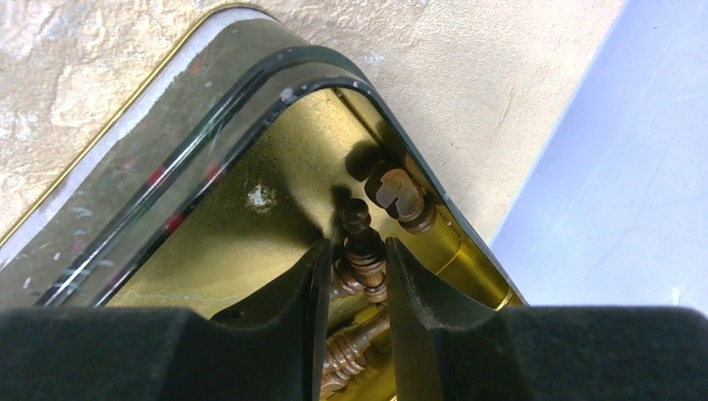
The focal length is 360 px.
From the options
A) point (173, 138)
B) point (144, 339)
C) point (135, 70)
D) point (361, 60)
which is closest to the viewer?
point (144, 339)

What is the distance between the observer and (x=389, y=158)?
135 mm

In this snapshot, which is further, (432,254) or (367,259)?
(432,254)

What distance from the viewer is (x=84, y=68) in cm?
8.3

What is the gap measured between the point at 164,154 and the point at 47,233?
4.4 cm

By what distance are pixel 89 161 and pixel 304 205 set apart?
0.068 meters

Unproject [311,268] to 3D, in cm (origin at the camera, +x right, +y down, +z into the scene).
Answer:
(-1.4, 1.8, 10.6)

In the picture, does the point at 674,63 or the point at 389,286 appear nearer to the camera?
the point at 389,286

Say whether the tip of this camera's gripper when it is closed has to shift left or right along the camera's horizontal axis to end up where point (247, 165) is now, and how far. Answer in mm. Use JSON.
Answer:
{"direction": "left", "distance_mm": 34}

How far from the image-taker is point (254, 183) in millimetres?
121

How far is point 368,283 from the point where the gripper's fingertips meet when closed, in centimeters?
1.9

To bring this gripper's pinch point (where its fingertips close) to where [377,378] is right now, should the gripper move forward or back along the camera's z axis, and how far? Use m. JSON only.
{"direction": "forward", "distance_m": 0.053}

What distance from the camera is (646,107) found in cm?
20.3

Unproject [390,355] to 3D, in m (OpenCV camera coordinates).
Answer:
(0.016, 0.083, 0.202)

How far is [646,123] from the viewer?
8.03 inches

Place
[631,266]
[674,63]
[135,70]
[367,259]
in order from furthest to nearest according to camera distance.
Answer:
1. [631,266]
2. [674,63]
3. [367,259]
4. [135,70]

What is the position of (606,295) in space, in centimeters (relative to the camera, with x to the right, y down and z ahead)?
(15.8, 5.7, 23.0)

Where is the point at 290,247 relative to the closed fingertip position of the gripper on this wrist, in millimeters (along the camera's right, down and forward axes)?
(-27, 2, -2)

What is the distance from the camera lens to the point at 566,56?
162 millimetres

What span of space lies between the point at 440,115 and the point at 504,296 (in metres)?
0.095

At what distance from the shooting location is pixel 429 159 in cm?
15.8

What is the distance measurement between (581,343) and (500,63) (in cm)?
13.8

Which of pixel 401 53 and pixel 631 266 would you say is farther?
pixel 631 266

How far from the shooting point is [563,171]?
0.803ft

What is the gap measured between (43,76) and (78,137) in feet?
0.051

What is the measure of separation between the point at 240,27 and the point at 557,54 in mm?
142

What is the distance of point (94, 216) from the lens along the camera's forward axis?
0.227 feet
